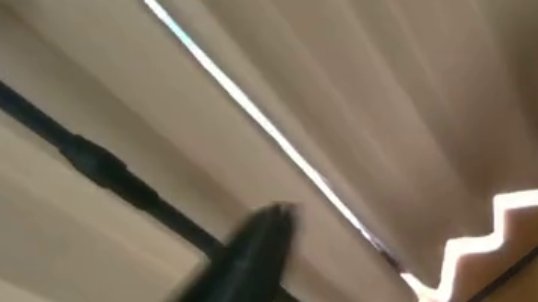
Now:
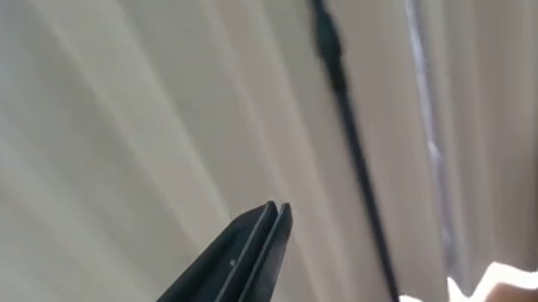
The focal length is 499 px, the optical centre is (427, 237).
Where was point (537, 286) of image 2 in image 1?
[500, 244]
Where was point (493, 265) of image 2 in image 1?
[448, 243]
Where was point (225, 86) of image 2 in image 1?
[52, 220]
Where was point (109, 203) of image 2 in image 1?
out of view
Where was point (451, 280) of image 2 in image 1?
[409, 277]
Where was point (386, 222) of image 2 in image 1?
[314, 259]
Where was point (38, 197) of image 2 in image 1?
out of view
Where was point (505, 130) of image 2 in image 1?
[387, 123]
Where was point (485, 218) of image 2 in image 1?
[413, 212]
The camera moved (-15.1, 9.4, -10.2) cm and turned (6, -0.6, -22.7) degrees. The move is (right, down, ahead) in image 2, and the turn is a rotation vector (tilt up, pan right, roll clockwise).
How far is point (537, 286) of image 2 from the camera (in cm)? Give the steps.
Match in image 1: (500, 244)
Lens distortion: small
Without the rotation = (500, 244) rotated by (-6, 0.6, 22.7) degrees = (487, 324)
Parallax in x = 487 - 537 = -50 px
Pixels from centre = 487 - 427 = 60 px
Depth = (focal length * move right - pixels from centre * move ahead) / parallax = (499 * (-15.1) - 60 * (-10.2)) / (-50) = (-7534.9 - (-612)) / (-50) = -6922.9 / (-50) = 138.5 cm
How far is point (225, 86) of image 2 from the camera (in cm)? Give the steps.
Match in image 1: (52, 220)
Lens distortion: small
Without the rotation = (52, 220) rotated by (-6, 0.6, 22.7) degrees = (90, 131)
Parallax in x = 90 - 225 = -135 px
Pixels from centre = 90 - 427 = -337 px
Depth = (focal length * move right - pixels from centre * move ahead) / parallax = (499 * (-15.1) - (-337) * (-10.2)) / (-135) = (-7534.9 - 3437.4) / (-135) = -10972.3 / (-135) = 81.3 cm
